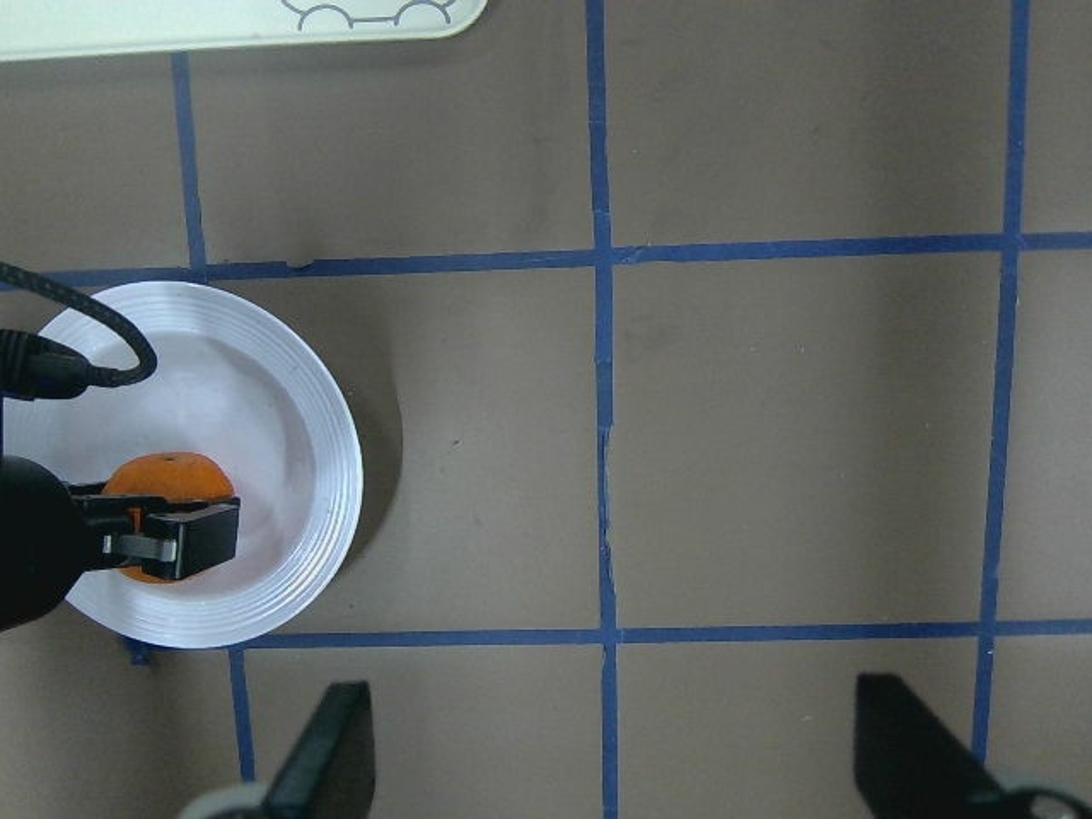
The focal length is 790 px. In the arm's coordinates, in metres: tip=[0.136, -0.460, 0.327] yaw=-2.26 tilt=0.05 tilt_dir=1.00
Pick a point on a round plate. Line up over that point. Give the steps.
Round plate: pixel (241, 393)
Going straight down, the gripper lands at: (596, 450)
Gap right in the image ≈ -0.216 m
Gap up in the image ≈ 0.039 m
Image right, in the arm's axes = (cos(yaw), sin(yaw)) = (cos(-2.26), sin(-2.26)) = (-0.636, -0.772)
Image up, in the arm's axes = (-sin(yaw), cos(yaw)) = (0.772, -0.636)
Move = gap right * image right + gap up * image up = -0.216 * (-0.636, -0.772) + 0.039 * (0.772, -0.636) = (0.167, 0.142) m
Goal = tip + move = (0.136, -0.460) + (0.167, 0.142) = (0.303, -0.318) m
Length of the move = sqrt(0.167^2 + 0.142^2) = 0.219 m
Lined up already (within 0.02 m)? 0.219 >= 0.02, so no
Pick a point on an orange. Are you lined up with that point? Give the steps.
Orange: pixel (176, 476)
Going straight down, the gripper lands at: (596, 450)
Gap right in the image ≈ -0.238 m
Gap up in the image ≈ -0.005 m
Image right, in the arm's axes = (cos(yaw), sin(yaw)) = (cos(-2.26), sin(-2.26)) = (-0.636, -0.772)
Image up, in the arm's axes = (-sin(yaw), cos(yaw)) = (0.772, -0.636)
Move = gap right * image right + gap up * image up = -0.238 * (-0.636, -0.772) + (-0.005) * (0.772, -0.636) = (0.148, 0.187) m
Goal = tip + move = (0.136, -0.460) + (0.148, 0.187) = (0.284, -0.273) m
Length of the move = sqrt(0.148^2 + 0.187^2) = 0.238 m
Lined up (within 0.02 m)? 0.238 >= 0.02, so no
